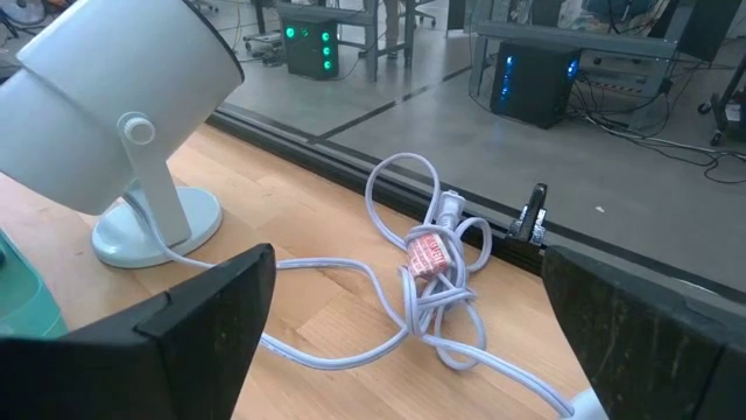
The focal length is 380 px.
how far ahead along the gripper direction is the white lamp at x=131, y=70
A rough figure will do. 16 centimeters
To aim straight at the white lamp at x=131, y=70, how far up or down in the gripper's own frame should the gripper travel? A rough figure will do. 6 centimeters up
how much left or right till im lined up with the white lamp at x=131, y=70
A rough figure will do. 16 centimeters left
